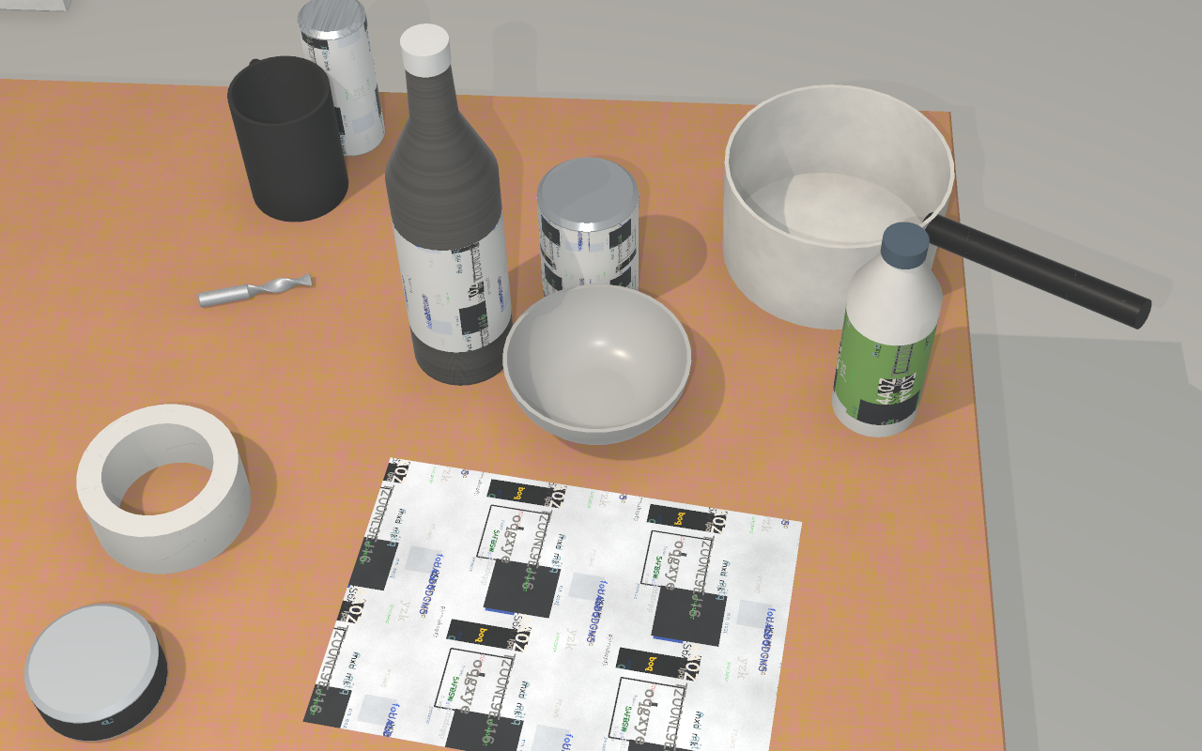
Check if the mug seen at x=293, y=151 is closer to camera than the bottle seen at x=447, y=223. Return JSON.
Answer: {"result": false}
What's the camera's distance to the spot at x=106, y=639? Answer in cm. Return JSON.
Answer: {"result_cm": 107}
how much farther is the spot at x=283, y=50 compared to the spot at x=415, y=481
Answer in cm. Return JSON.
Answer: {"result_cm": 134}
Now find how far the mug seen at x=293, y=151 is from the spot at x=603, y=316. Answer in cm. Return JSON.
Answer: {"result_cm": 27}
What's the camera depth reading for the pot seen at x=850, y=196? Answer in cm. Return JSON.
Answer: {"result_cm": 134}
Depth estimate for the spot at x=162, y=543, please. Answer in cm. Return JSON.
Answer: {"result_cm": 111}
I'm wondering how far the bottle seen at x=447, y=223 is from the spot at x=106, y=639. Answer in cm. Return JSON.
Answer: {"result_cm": 35}
